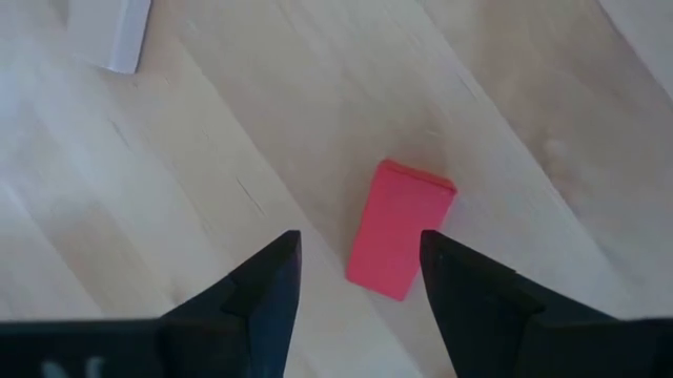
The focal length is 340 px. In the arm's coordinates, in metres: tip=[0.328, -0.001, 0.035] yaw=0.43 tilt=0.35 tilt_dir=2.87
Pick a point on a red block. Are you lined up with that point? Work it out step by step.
Red block: pixel (410, 200)
Going straight down, the gripper lands at: (383, 221)
Error right in the image ~ 0.011 m
Error up in the image ~ 0.010 m
Image right, in the arm's axes = (cos(yaw), sin(yaw)) = (cos(0.43), sin(0.43)) = (0.909, 0.417)
Image up, in the arm's axes = (-sin(yaw), cos(yaw)) = (-0.417, 0.909)
Move = error right * image right + error up * image up = 0.011 * (0.909, 0.417) + 0.010 * (-0.417, 0.909) = (0.006, 0.014) m
Target = tip + move = (0.328, -0.001) + (0.006, 0.014) = (0.334, 0.013) m
Length of the move = sqrt(0.006**2 + 0.014**2) = 0.015 m
Lined up (within 0.02 m)? 0.015 < 0.02, so yes
